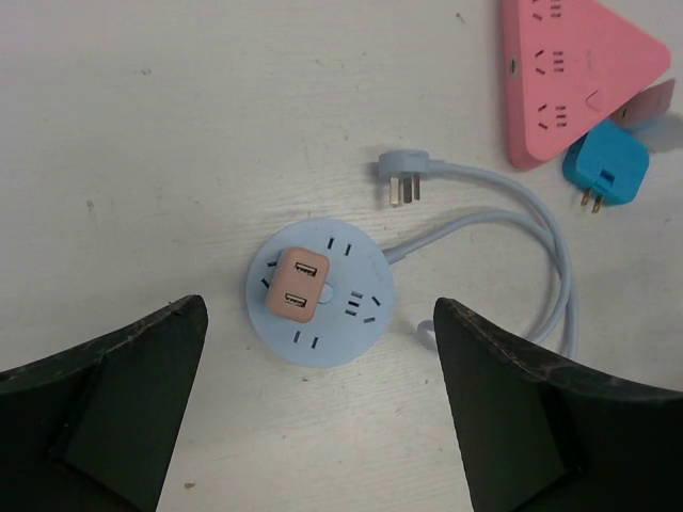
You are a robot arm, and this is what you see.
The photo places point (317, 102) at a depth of 12.3 in.
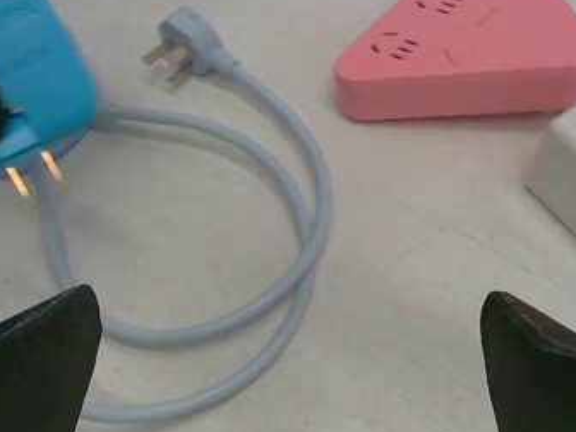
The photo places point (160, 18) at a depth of 16.8 in.
